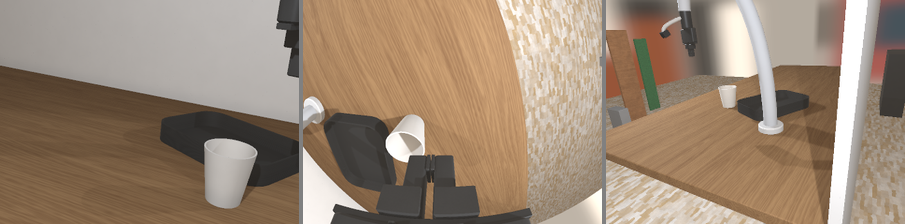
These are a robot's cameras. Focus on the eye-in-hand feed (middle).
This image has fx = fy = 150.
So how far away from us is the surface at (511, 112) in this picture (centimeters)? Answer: 37.3 cm
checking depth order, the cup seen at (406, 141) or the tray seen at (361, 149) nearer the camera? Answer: The cup
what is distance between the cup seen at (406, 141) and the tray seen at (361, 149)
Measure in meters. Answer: 0.193 m
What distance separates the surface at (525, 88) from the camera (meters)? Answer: 1.219 m
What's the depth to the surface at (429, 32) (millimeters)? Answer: 283 mm
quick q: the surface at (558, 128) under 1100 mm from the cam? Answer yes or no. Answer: No
